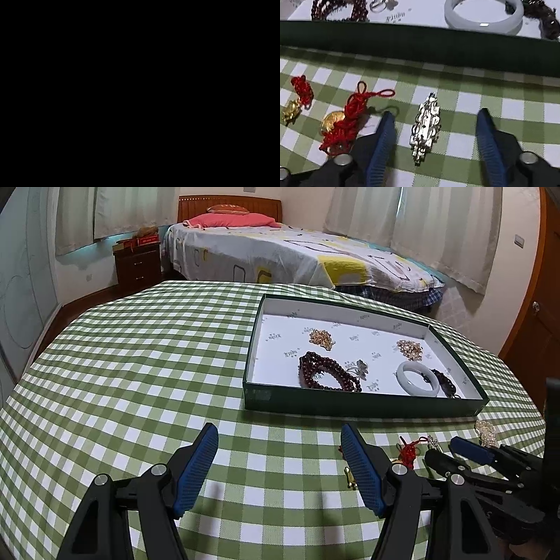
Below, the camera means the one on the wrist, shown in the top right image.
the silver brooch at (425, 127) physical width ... 1.6 cm
